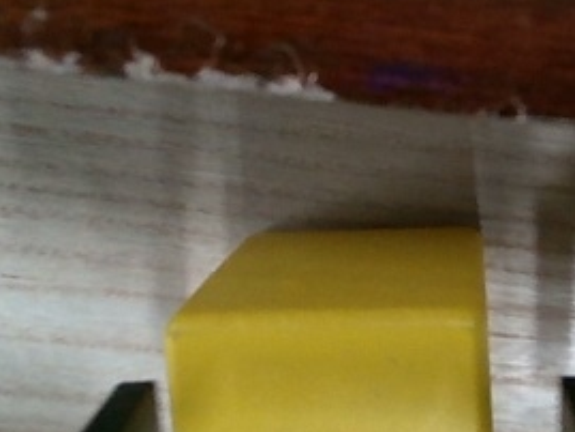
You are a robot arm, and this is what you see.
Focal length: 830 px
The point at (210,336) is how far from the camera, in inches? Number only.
5.3
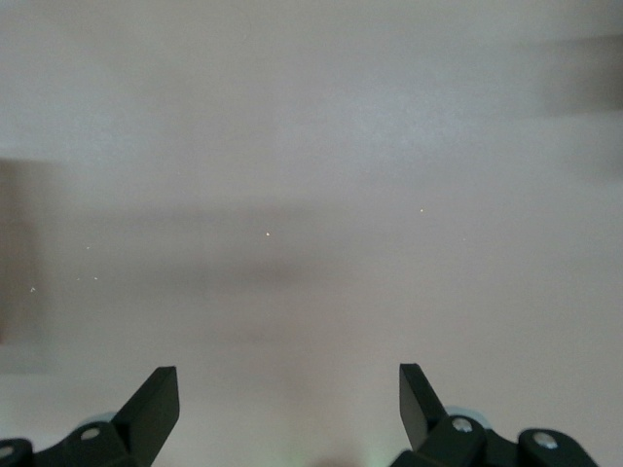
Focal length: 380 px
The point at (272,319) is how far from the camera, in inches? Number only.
25.1
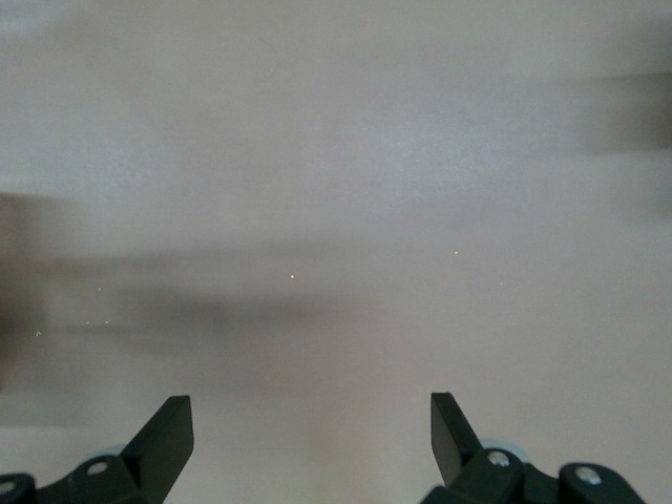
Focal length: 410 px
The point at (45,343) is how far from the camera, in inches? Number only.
26.1
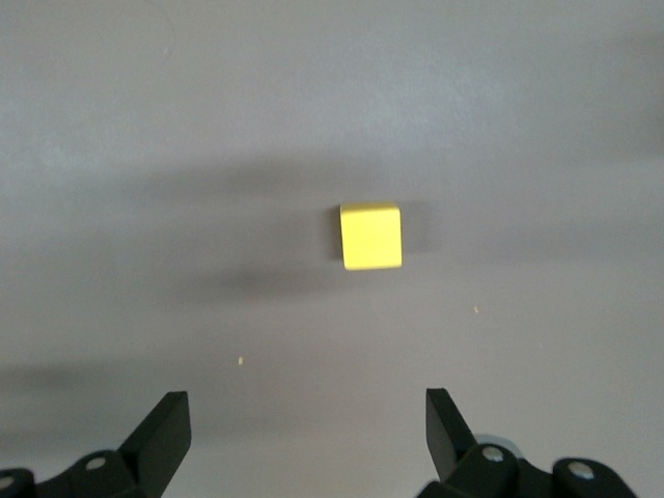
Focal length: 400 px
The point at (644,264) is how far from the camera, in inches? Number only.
15.1
